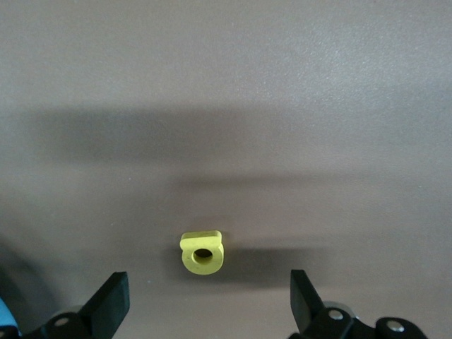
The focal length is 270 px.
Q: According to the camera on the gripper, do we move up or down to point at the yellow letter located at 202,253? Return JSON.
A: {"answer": "up"}
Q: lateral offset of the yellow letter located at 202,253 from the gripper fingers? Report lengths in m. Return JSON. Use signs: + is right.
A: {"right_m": -0.005}
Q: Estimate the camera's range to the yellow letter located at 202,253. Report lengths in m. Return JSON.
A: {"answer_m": 0.165}
